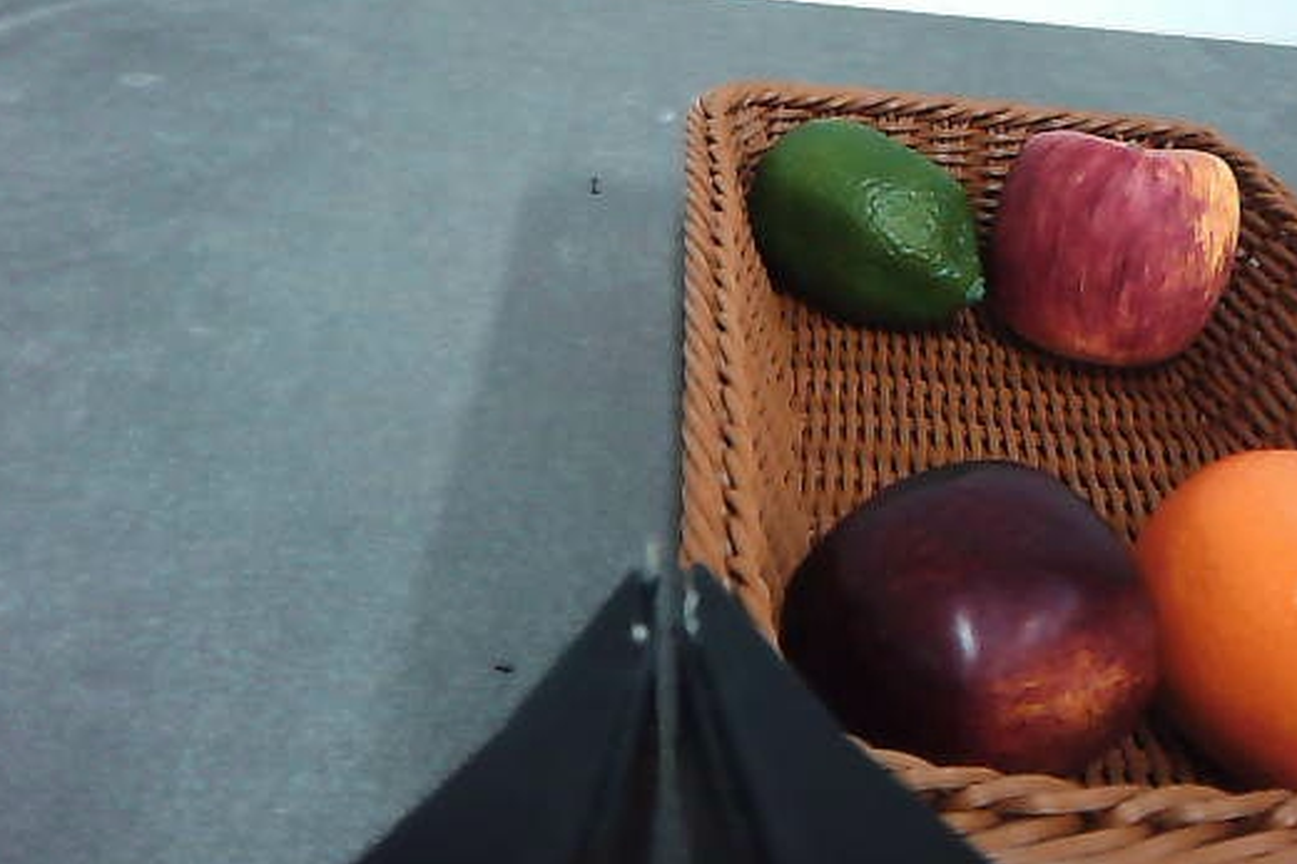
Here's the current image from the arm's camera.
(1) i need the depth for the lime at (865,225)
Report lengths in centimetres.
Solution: 34.4cm
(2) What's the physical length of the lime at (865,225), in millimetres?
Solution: 82mm
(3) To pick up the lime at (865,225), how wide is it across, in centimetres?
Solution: 5.8cm
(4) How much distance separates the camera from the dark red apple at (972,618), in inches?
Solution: 7.7in
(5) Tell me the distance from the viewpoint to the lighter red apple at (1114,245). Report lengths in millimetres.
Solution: 326mm
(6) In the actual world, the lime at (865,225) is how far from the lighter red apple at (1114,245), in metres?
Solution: 0.071m
